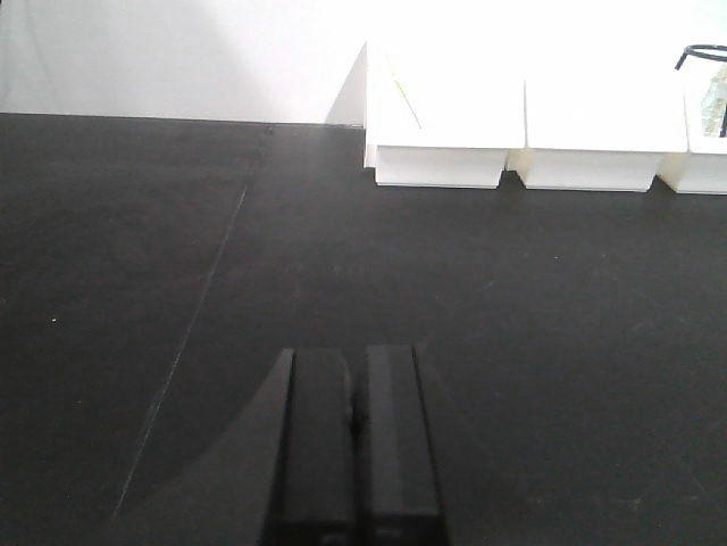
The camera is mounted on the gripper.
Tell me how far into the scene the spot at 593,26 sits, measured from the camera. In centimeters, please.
About 71.6 cm.

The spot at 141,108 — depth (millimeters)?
Roughly 767 mm.

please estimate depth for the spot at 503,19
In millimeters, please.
Roughly 713 mm from the viewpoint.

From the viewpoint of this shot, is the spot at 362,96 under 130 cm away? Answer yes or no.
Yes

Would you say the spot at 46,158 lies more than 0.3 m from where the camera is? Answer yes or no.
Yes

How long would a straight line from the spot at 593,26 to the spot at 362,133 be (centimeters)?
Best guess: 31.9 cm.

